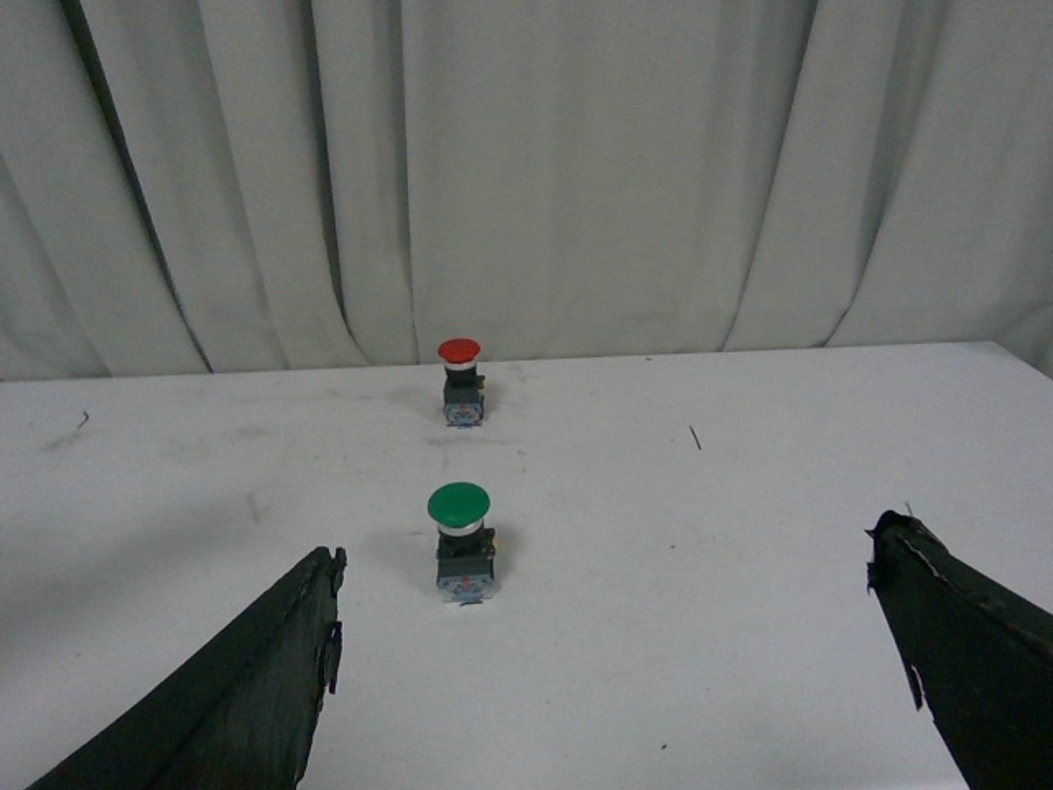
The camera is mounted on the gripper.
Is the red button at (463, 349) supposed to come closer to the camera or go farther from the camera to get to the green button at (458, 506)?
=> Closer
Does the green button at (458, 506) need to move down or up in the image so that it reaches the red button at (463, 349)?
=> Up
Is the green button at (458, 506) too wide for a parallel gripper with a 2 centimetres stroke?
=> Yes
